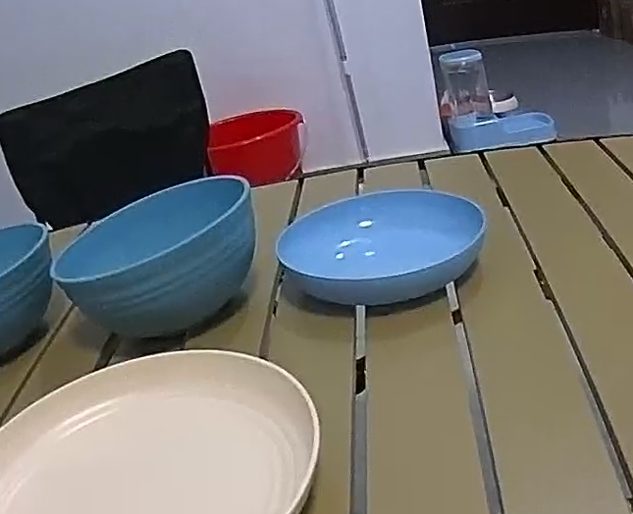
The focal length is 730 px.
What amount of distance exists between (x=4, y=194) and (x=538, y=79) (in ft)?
7.083

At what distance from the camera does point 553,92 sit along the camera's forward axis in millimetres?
2742

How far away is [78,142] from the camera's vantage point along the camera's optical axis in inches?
46.46

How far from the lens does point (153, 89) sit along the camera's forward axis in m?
1.211

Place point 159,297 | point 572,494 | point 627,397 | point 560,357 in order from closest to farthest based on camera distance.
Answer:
1. point 572,494
2. point 627,397
3. point 560,357
4. point 159,297

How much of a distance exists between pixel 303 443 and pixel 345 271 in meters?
0.198

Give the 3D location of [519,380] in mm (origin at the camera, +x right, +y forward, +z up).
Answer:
(105, 363, -62)

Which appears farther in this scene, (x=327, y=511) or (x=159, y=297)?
(x=159, y=297)

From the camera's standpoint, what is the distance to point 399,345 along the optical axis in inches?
16.37

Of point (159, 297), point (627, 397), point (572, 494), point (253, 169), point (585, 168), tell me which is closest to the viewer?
point (572, 494)

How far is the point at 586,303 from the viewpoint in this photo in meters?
0.417

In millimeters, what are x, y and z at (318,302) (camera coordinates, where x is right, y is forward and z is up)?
(1, 482, -30)

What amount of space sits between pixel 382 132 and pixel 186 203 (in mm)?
1496

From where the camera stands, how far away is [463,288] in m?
0.461

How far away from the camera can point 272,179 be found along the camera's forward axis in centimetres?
178.5

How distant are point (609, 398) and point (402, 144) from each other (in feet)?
5.629

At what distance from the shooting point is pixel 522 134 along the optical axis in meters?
1.959

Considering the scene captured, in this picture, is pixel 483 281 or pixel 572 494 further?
pixel 483 281

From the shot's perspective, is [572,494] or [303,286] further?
[303,286]

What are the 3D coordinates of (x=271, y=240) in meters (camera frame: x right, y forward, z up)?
(-0.037, 0.599, 0.014)

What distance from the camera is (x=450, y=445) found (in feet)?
1.081

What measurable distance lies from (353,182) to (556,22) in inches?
146.79

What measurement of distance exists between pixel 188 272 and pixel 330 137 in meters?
1.608
